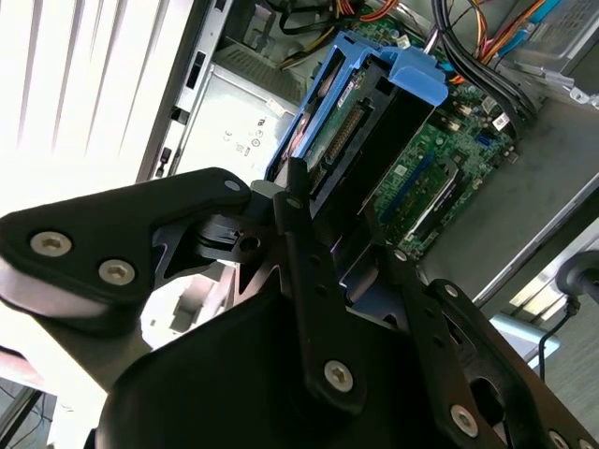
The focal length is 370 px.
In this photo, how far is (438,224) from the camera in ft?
1.61

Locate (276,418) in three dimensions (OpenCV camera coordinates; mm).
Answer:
(-4, 33, 62)

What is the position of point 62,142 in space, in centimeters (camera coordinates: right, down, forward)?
(-29.8, -10.0, 46.2)

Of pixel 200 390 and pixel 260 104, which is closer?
pixel 200 390

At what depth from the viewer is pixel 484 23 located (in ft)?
1.03

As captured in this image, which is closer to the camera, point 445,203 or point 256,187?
point 256,187

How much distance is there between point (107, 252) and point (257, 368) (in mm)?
37

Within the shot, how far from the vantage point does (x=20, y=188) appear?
49.6cm

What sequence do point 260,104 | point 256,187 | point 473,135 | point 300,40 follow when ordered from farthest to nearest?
point 473,135 > point 300,40 > point 260,104 > point 256,187

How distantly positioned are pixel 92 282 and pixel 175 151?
246 millimetres

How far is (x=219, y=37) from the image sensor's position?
253mm

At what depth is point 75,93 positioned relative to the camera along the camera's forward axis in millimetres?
431

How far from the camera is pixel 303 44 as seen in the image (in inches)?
15.39

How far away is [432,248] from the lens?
1.654ft

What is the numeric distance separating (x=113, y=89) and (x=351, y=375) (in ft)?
1.52

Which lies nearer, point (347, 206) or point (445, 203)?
point (347, 206)

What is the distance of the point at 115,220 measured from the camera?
0.262ft

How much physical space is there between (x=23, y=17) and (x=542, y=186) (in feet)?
1.88

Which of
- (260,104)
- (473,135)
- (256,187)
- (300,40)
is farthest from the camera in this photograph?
(473,135)

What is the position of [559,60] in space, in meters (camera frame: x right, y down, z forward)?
(0.202, -0.126, 0.284)

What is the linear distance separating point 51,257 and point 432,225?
0.48 metres

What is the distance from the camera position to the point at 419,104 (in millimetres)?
120

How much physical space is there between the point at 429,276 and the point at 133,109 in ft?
1.40
